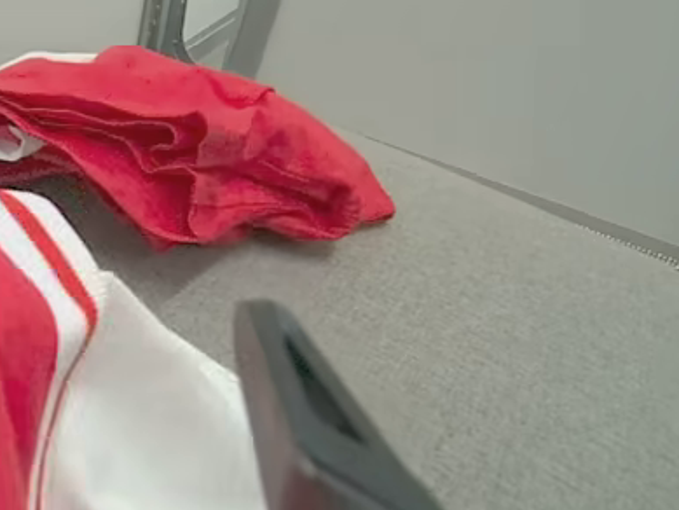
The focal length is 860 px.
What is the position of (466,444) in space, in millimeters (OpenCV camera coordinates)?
(42, 65, 315)

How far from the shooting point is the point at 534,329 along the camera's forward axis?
1.295 ft

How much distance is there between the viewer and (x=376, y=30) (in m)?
1.122

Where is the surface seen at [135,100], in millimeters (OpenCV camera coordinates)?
(-76, -60, 323)

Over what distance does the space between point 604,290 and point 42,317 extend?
0.344 m

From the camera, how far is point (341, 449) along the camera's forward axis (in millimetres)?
85

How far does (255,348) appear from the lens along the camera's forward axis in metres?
0.101

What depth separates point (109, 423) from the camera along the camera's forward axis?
0.184m

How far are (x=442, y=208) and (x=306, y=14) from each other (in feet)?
2.441

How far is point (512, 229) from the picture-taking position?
475 millimetres

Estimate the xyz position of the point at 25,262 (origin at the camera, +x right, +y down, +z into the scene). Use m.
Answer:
(-0.059, 0.001, 0.156)

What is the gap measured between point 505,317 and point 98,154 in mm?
190

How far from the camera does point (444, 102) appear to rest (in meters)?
1.127

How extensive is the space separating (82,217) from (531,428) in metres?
0.190

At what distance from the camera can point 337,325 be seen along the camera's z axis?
346 mm

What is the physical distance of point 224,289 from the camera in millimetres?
341

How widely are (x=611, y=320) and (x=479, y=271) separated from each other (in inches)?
2.35
